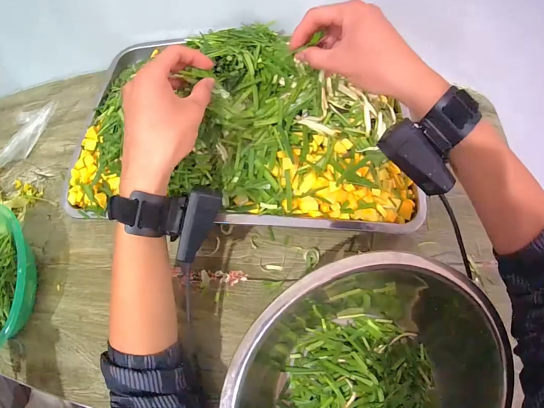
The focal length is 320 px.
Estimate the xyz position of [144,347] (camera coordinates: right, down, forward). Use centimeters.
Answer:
(-11.6, 12.8, 24.9)

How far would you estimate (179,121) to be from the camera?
0.837 feet

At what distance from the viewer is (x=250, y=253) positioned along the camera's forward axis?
39.3cm

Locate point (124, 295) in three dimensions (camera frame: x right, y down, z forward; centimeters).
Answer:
(-12.9, 7.8, 24.7)

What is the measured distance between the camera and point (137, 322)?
0.815 feet

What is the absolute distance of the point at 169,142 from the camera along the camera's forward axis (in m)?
0.24

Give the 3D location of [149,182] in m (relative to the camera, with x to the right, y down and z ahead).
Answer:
(-0.098, -0.019, 0.242)

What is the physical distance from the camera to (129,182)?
0.24 metres

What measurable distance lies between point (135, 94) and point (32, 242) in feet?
1.13

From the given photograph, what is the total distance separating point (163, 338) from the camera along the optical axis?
26.3 centimetres

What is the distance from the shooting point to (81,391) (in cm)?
31.5

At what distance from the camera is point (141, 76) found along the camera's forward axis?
0.792 ft

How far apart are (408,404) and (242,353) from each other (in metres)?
0.23

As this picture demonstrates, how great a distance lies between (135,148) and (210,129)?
13.7 cm

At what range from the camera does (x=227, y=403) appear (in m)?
0.22

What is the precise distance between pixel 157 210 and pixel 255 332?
0.13 m

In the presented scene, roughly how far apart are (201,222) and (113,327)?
0.428ft

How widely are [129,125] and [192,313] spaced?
0.23 m
